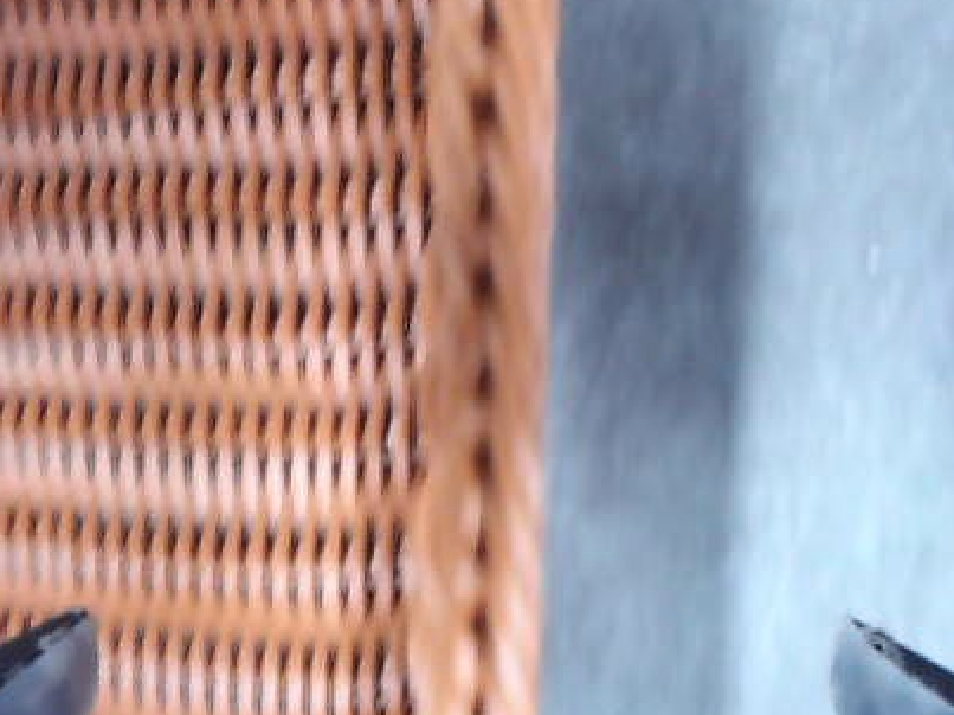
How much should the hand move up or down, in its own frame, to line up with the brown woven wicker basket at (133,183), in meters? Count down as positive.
-0.043
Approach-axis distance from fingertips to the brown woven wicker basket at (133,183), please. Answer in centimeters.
9.6
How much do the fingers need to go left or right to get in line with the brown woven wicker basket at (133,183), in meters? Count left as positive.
0.068
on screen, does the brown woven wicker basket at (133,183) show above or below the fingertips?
above
